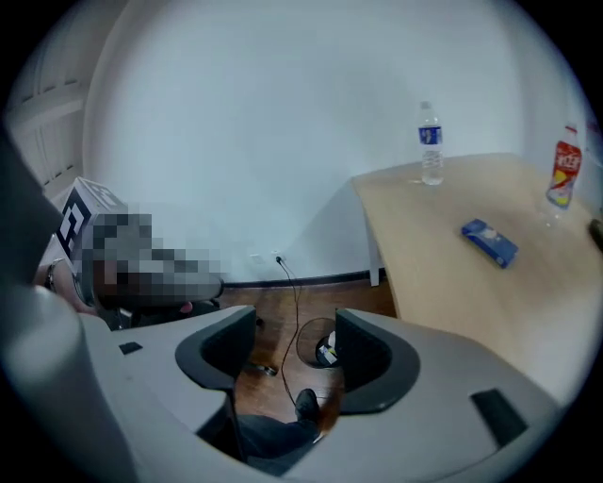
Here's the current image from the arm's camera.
Distance from camera: which is greater, the surface at (404,301) or the bin at (320,344)? If something is missing from the image, reply "skip". bin at (320,344)
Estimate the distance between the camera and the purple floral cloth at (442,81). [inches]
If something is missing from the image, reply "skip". skip
